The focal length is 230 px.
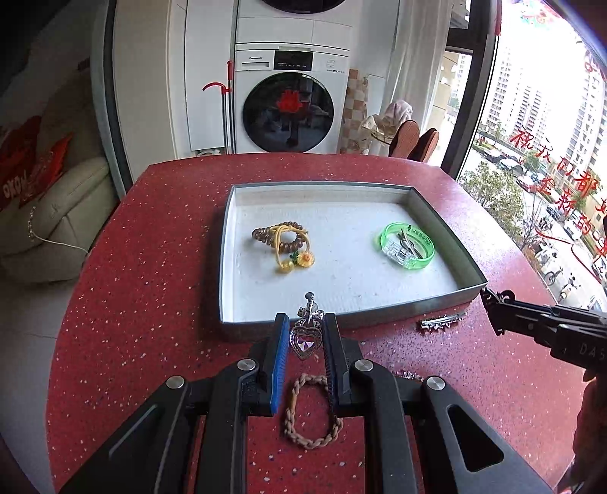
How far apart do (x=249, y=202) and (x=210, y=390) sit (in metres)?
0.288

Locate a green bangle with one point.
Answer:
[407, 251]

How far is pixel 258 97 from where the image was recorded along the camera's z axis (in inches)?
38.51

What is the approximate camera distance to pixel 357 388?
2.80 inches

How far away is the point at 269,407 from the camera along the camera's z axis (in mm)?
64

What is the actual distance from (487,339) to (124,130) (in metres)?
1.296

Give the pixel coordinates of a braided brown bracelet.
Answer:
[312, 412]

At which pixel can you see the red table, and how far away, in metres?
(144, 274), 0.230 metres

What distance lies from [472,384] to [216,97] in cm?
139.3

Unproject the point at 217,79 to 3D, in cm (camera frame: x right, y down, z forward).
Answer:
(-44.8, -91.1, 86.9)

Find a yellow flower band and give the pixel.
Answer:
[294, 258]

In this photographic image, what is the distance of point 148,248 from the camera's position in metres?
0.257

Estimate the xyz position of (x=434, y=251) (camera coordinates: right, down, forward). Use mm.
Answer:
(180, -11, 293)

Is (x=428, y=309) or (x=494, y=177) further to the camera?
(x=494, y=177)

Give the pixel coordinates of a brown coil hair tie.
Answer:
[283,239]

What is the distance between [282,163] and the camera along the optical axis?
1.455 feet

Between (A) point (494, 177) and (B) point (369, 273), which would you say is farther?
(A) point (494, 177)

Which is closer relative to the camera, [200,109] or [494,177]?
[200,109]

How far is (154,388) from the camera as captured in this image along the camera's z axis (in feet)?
0.484

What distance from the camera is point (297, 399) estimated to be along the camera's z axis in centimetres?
16.2

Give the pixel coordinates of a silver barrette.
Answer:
[442,321]

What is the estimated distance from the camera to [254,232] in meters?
0.259

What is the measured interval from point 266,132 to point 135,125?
2.294 feet
